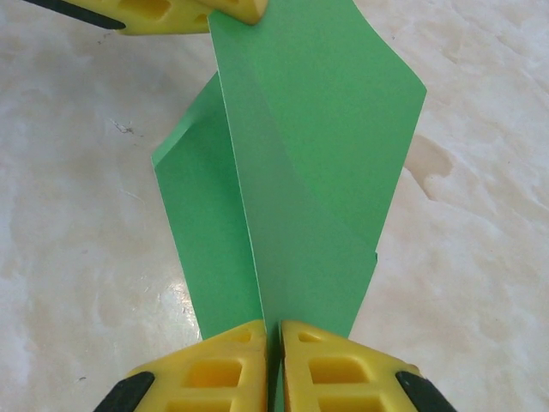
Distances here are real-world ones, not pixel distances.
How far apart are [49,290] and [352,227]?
0.106m

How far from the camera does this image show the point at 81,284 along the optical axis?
4.40 inches

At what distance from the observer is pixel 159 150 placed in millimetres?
138

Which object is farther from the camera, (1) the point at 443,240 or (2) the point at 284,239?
(1) the point at 443,240

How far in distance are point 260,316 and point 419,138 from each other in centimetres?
11.2

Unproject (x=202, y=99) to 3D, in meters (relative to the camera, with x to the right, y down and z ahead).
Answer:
(-0.033, -0.049, 0.151)

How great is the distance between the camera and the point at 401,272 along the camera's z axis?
129mm

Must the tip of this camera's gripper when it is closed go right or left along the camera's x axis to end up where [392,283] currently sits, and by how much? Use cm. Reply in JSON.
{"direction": "right", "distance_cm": 4.4}

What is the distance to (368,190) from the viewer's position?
0.134 metres

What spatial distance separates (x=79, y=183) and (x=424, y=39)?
195 millimetres

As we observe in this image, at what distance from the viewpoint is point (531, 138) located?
0.558ft

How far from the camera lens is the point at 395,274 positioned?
128 mm

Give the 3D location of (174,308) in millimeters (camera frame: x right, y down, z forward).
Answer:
(-33, 33, 112)

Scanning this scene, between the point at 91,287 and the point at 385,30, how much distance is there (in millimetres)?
197

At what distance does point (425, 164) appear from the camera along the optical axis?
6.04 inches

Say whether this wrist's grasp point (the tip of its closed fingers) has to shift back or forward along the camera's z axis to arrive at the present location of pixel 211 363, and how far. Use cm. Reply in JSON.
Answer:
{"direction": "back", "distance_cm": 2.3}

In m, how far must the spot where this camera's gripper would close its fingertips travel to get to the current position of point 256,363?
0.026

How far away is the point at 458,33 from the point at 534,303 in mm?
159

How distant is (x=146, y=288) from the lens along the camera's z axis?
0.114 meters

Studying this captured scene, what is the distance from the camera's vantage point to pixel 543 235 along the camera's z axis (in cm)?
14.5

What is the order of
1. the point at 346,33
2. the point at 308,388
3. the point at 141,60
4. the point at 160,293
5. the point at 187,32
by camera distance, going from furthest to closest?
the point at 141,60
the point at 346,33
the point at 160,293
the point at 187,32
the point at 308,388

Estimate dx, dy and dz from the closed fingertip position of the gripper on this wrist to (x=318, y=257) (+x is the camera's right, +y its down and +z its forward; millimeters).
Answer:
(14, -20, 19)

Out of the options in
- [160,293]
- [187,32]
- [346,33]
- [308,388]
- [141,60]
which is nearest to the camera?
[308,388]

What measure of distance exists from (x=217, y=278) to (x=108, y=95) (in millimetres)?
96

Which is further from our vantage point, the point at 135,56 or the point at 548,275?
the point at 135,56

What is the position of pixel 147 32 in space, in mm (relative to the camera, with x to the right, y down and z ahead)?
(-34, -48, 90)
